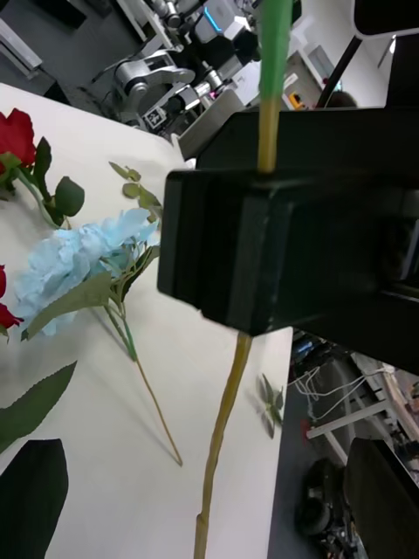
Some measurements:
Prompt: what depth is the spot at column 306, row 68 at
(Unit: centimetres) Roughly is fine. Answer in JSON.
Response: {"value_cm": 495}

Prompt: So how far away from us is the spot at column 147, row 342 in this picture, in centimetres? Roughly is fine. Answer in JSON.
Response: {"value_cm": 45}

Prompt: is the spot at column 77, row 37 behind the spot at column 346, row 33 depth-wise
Answer in JSON.
Response: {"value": false}

Prompt: What is the depth value of the spot at column 380, row 381, in centimetres? Roughly is fine. Answer in JSON.
Response: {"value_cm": 263}

Prompt: Find the real distance, not the image one, between the spot at column 147, row 342 and the spot at column 380, row 381. (Unit: centimetres) Roughly is fine. Answer in JSON.
Response: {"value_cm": 269}

Prompt: The spot at column 141, row 26 to the spot at column 112, row 47, how far, in centimetres? Roughly is fine. Answer in JSON.
Response: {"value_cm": 73}

Prompt: How far would I have to move to get from the spot at column 346, row 33 to the spot at column 306, row 68 in a straight line, in centimetres? Roughly is fine. Answer in JSON.
Response: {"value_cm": 65}

